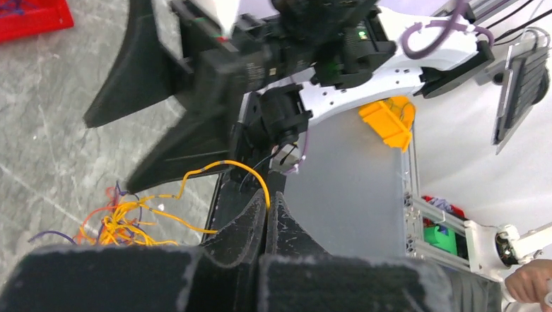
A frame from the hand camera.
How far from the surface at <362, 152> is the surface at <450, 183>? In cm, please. Approx. 126.6 cm.
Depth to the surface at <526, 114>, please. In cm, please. Approx. 64.3 cm.
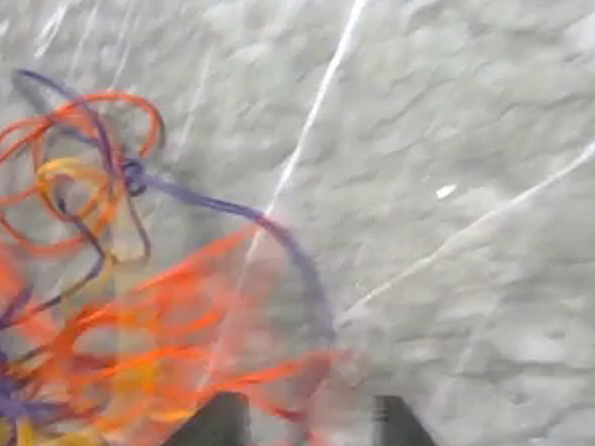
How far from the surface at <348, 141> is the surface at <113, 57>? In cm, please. Approx. 9.4 cm.
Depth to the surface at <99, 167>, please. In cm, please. Approx. 30.3 cm.
